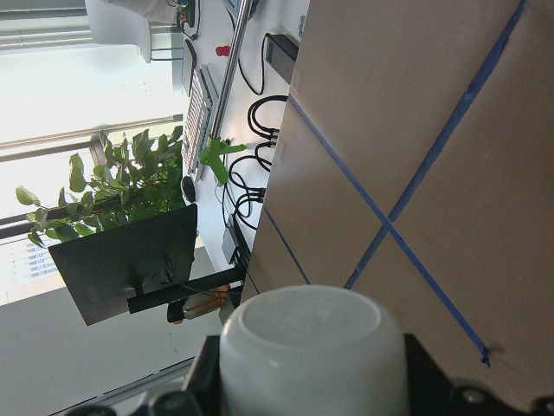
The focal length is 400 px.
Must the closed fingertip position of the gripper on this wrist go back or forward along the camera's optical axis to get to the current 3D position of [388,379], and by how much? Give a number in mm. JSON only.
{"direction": "back", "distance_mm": 49}

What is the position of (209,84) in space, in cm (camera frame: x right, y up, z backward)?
(-17.6, 31.4, -102.6)

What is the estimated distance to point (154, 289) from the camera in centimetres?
113.6

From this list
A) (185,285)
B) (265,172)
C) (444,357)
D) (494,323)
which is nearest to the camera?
(494,323)

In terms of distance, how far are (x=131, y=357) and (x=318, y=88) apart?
7.217 ft

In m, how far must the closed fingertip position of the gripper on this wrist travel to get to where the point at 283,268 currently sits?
0.579

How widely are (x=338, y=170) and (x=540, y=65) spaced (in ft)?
0.853

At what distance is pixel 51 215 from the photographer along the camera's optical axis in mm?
2726

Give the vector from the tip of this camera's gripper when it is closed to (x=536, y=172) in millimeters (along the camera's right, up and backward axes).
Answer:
(171, 83, -125)

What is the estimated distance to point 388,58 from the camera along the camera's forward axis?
0.384 metres

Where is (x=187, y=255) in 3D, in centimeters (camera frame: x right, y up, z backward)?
(-24.4, -12.6, -107.4)

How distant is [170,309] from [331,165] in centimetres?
95.0

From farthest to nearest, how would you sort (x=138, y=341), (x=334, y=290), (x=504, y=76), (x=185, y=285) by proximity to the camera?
(x=138, y=341)
(x=185, y=285)
(x=504, y=76)
(x=334, y=290)

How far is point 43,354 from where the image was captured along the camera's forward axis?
2.188 meters

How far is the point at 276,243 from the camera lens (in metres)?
0.736

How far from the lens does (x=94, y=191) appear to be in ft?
9.472

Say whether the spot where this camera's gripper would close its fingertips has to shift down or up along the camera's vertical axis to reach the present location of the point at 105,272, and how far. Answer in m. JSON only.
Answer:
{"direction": "down", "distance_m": 0.095}

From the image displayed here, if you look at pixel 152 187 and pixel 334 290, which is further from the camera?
pixel 152 187

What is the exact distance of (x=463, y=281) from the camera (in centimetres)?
37.0

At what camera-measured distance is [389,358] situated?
0.371 ft

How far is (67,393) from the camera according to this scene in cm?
209.2

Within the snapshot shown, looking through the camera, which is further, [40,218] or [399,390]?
[40,218]

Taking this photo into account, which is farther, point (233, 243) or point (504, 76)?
point (233, 243)

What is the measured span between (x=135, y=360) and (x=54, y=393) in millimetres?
418

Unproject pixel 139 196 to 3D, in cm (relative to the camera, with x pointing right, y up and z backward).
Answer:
(-99.9, 8.4, -289.4)

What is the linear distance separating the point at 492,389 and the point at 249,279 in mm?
617

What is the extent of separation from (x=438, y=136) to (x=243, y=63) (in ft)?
1.904
